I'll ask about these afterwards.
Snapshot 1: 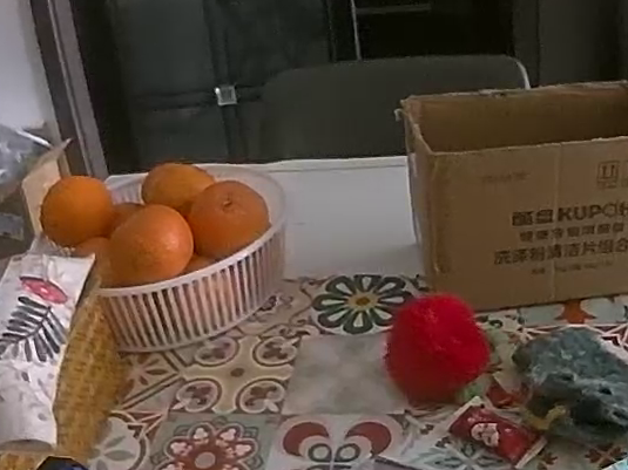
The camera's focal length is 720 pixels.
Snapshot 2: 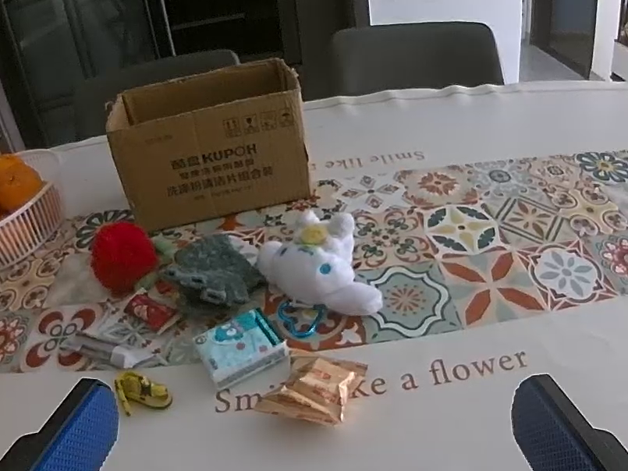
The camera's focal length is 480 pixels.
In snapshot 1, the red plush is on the right.
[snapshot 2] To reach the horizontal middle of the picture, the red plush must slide right.
